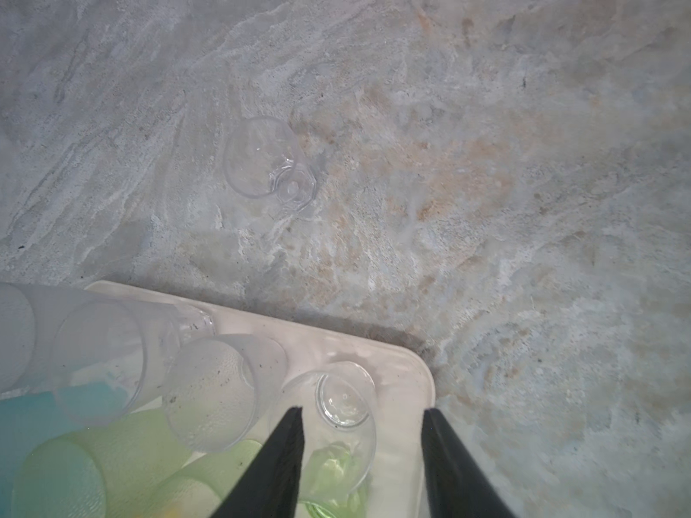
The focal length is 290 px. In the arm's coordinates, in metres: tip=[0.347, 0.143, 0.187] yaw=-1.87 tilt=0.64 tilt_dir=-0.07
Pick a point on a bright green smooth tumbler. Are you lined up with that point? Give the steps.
Bright green smooth tumbler: at (92, 473)
Spot straight below the gripper: (391, 350)
Offset right in the picture ≈ -0.190 m
Offset up in the picture ≈ -0.066 m
Picture right, in the arm's axes = (cos(yaw), sin(yaw)) = (cos(-1.87), sin(-1.87)) = (-0.295, -0.956)
Picture up, in the arm's axes = (-sin(yaw), cos(yaw)) = (0.956, -0.295)
Move = offset right · picture right + offset up · picture up = -0.190 · (-0.295, -0.956) + (-0.066) · (0.956, -0.295) = (-0.007, 0.201) m
Target = tip + move = (0.347, 0.143) + (-0.007, 0.201) = (0.340, 0.344) m
Length of the move = √((-0.007)² + 0.201²) = 0.201 m
Lined up (within 0.02 m)? 0.201 ≥ 0.02, so no
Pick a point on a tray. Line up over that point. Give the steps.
Tray: at (397, 369)
Spot straight below the gripper: (391, 350)
Offset right in the picture ≈ 0.005 m
Offset up in the picture ≈ -0.016 m
Picture right, in the arm's axes = (cos(yaw), sin(yaw)) = (cos(-1.87), sin(-1.87)) = (-0.295, -0.956)
Picture up, in the arm's axes = (-sin(yaw), cos(yaw)) = (0.956, -0.295)
Move = offset right · picture right + offset up · picture up = 0.005 · (-0.295, -0.956) + (-0.016) · (0.956, -0.295) = (-0.017, 0.000) m
Target = tip + move = (0.347, 0.143) + (-0.017, 0.000) = (0.330, 0.143) m
Length of the move = √((-0.017)² + 0.000²) = 0.017 m
Already lined up (within 0.02 m)? 0.017 < 0.02, so yes
